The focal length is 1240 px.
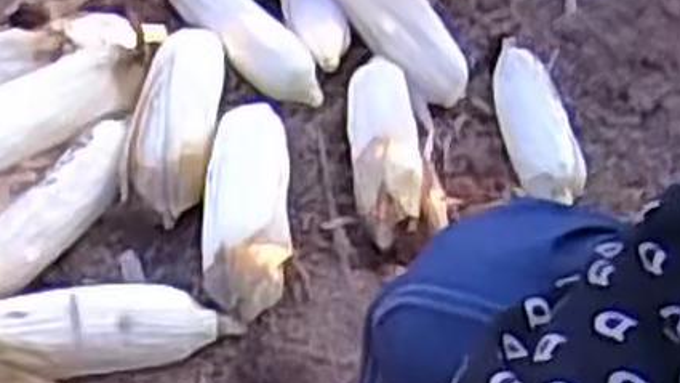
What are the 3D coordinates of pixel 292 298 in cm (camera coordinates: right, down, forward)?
(-4.0, 9.0, 104.6)

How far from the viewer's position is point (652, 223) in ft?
1.414

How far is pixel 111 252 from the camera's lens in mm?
1102

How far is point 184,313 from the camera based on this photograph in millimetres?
1003

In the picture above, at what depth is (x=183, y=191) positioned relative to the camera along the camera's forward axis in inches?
43.93

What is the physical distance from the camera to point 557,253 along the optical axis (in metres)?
0.494

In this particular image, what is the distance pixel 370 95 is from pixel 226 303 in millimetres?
283

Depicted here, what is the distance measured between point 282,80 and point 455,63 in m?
0.178

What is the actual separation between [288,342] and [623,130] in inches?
17.03

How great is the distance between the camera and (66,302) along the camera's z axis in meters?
0.990

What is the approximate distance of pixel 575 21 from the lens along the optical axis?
1328 millimetres

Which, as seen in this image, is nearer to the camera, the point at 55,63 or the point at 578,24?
the point at 55,63

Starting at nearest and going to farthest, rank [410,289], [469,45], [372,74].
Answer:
[410,289]
[372,74]
[469,45]

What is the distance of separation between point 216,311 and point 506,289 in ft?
1.822

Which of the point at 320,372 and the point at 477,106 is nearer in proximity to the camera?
the point at 320,372

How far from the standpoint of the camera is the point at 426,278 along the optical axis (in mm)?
501

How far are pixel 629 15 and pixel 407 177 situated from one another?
1.194 feet

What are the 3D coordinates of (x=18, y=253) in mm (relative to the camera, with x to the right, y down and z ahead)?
(-267, 53, 1070)

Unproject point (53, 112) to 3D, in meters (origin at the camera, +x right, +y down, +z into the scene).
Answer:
(-0.249, -0.068, 1.125)

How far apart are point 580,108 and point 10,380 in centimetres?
62.0

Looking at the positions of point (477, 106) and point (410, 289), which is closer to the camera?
point (410, 289)

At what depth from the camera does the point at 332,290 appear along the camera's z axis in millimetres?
1054

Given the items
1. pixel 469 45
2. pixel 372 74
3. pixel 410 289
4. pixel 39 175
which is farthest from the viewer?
pixel 469 45
